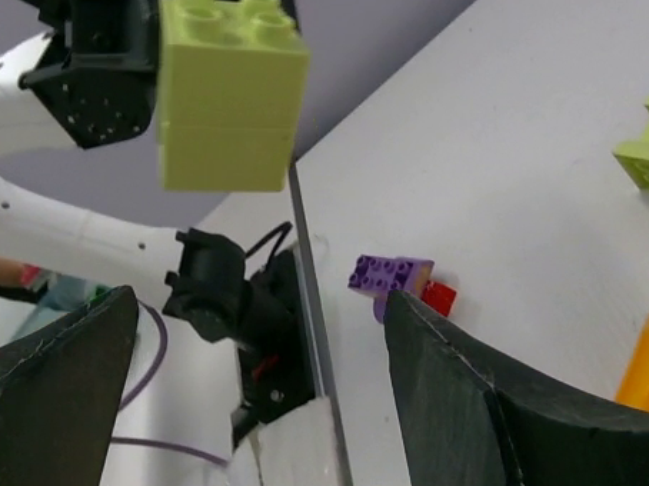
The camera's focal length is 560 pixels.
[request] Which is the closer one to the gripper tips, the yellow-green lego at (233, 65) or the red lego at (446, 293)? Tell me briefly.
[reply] That's the yellow-green lego.
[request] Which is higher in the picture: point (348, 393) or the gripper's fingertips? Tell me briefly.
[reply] The gripper's fingertips are higher in the picture.
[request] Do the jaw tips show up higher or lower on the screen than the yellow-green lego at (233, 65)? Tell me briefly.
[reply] The jaw tips are lower in the photo.
